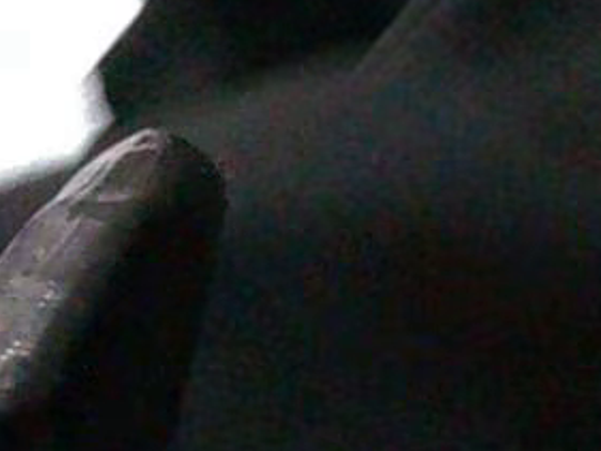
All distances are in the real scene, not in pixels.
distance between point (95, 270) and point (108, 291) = 0.2 centimeters
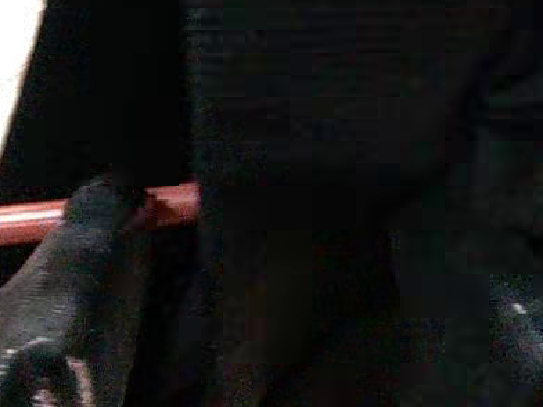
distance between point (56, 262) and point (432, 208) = 5.7 centimeters
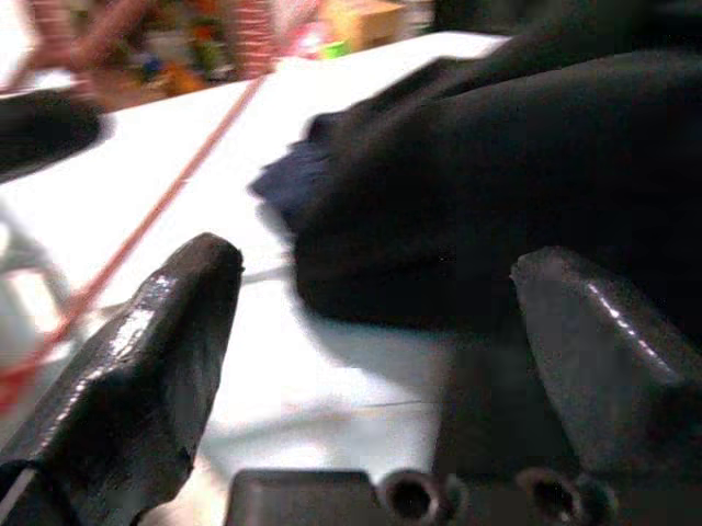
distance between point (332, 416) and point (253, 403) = 3.1 centimeters
